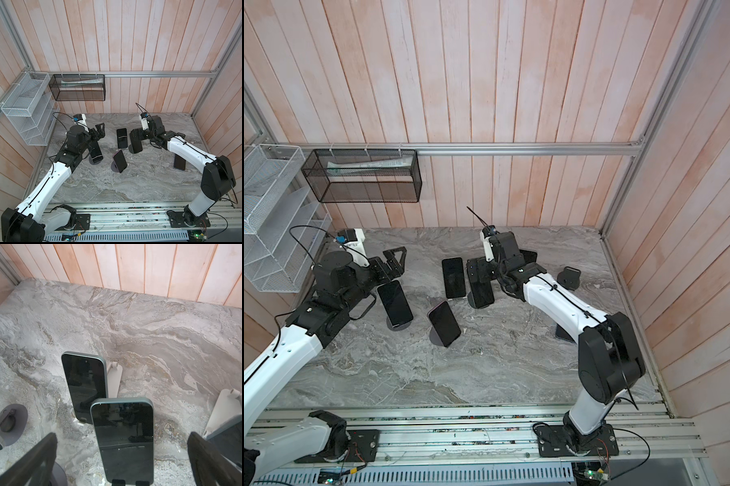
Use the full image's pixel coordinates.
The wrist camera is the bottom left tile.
Q1. Move the jaws to point at the teal-edged phone @ (122, 441): how far each way? I need it in millimetres.
A1. You'd go 3mm to the right and 73mm down.

Q2. How far does the hand have to reach forward to get level with the teal-edged phone @ (122, 441)? I need it in millimetres.
A2. 49mm along the approach axis.

